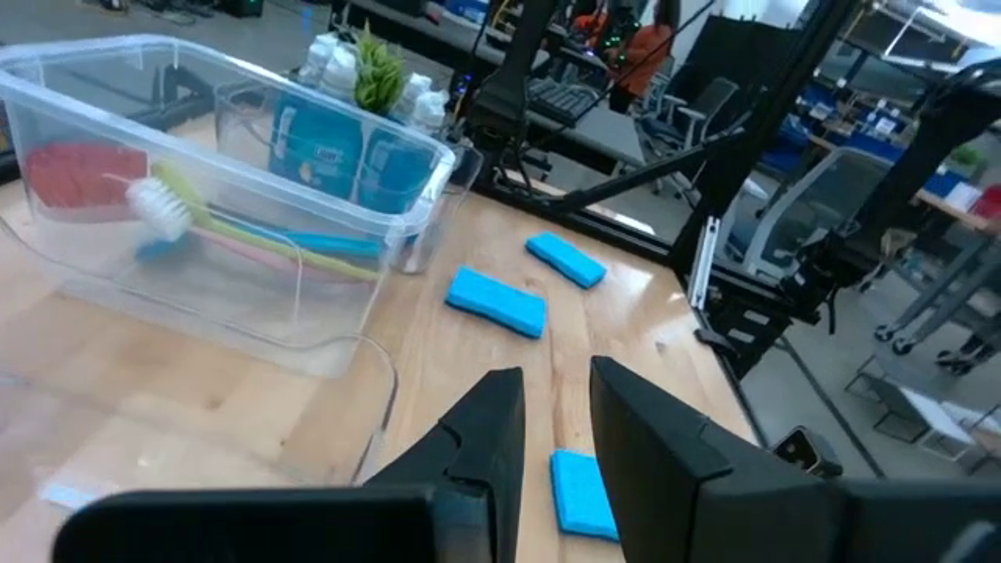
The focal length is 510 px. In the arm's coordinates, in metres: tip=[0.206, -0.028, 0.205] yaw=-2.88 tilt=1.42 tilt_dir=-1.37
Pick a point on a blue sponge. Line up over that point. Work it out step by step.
Blue sponge: at (480, 296)
Going straight down, the gripper lands: below the picture
Gap right in the picture: about 0.042 m
Gap up in the picture: about 0.365 m
Picture right, in the arm's axes = (cos(yaw), sin(yaw)) = (cos(-2.88), sin(-2.88)) = (-0.966, -0.259)
Picture up, in the arm's axes = (-sin(yaw), cos(yaw)) = (0.259, -0.966)
Move = gap right * picture right + gap up * picture up = 0.042 * (-0.966, -0.259) + 0.365 * (0.259, -0.966) = (0.054, -0.363) m
New position = tip + move = (0.206, -0.028) + (0.054, -0.363) = (0.260, -0.391) m
Distance to move = sqrt(0.054^2 + (-0.363)^2) = 0.367 m
Already lined up (within 0.02 m)? 0.367 >= 0.02, so no
